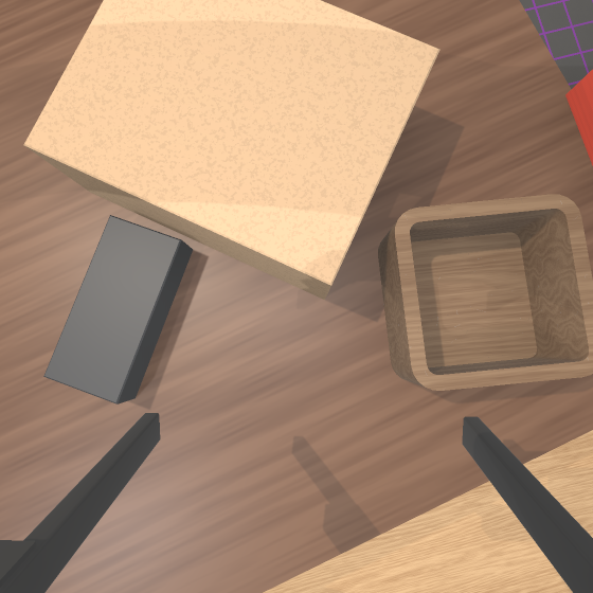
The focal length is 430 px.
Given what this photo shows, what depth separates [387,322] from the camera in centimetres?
25.6

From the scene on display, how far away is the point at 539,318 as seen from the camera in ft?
0.81

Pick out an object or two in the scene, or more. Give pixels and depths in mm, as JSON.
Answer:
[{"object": "box", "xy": [237, 123], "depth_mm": 204}, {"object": "tray", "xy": [488, 293], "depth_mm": 257}]

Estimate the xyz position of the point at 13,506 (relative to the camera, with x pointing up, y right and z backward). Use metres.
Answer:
(-0.124, -0.167, -0.251)

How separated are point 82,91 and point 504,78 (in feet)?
0.82

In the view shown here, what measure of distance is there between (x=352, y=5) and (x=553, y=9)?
0.437 ft

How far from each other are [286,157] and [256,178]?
0.02 meters

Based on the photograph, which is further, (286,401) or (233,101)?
(286,401)

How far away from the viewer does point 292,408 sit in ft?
0.84

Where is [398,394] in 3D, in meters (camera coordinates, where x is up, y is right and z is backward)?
(-0.059, 0.061, -0.254)

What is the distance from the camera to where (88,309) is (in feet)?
0.78

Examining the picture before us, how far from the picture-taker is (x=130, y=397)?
9.76 inches

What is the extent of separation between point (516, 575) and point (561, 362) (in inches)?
48.75

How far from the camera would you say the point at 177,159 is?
7.99 inches

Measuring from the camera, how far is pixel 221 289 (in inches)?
10.36

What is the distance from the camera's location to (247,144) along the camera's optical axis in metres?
0.20

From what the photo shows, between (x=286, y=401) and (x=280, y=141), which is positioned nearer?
(x=280, y=141)

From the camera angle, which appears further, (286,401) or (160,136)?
(286,401)
